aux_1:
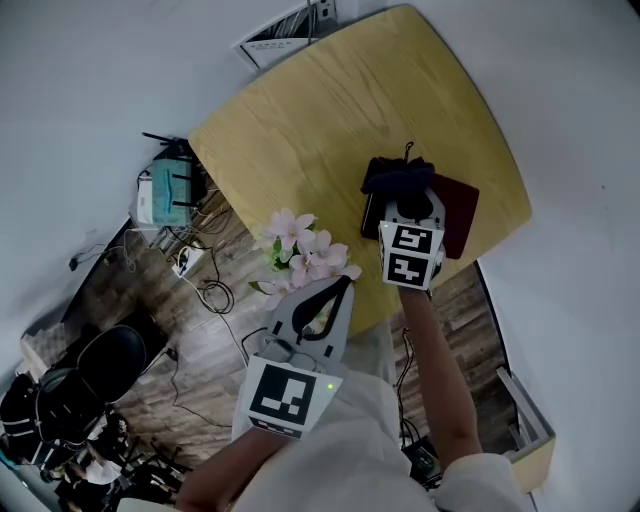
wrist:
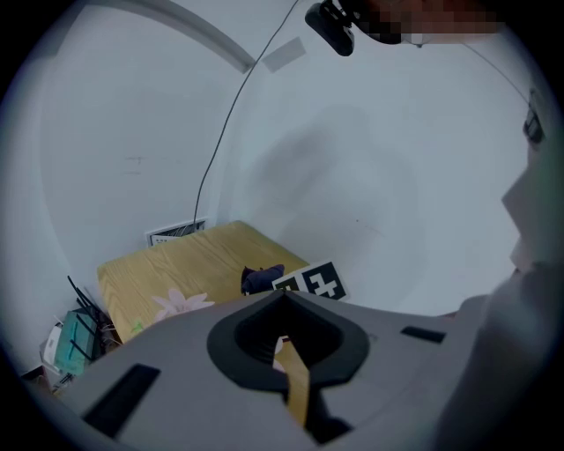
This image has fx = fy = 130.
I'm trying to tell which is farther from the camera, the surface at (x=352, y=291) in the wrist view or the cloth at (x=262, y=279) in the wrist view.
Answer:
the surface at (x=352, y=291) in the wrist view
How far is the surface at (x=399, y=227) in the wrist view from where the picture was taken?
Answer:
around 394 mm
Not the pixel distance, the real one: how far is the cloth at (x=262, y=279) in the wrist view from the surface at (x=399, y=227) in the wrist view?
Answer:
around 497 mm
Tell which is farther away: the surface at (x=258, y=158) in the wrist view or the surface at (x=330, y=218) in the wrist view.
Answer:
the surface at (x=258, y=158) in the wrist view
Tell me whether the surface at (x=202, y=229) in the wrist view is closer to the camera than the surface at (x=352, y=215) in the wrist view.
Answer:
no
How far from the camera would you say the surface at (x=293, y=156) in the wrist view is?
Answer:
around 510 mm
